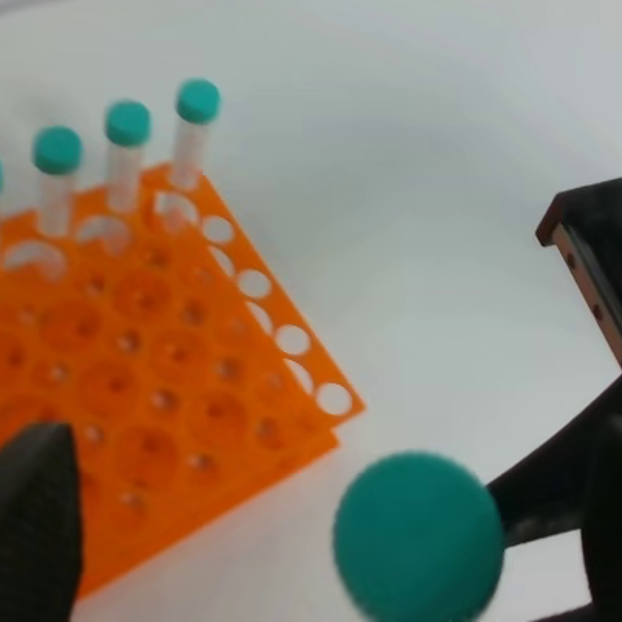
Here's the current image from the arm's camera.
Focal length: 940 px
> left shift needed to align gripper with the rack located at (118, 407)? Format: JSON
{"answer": true}
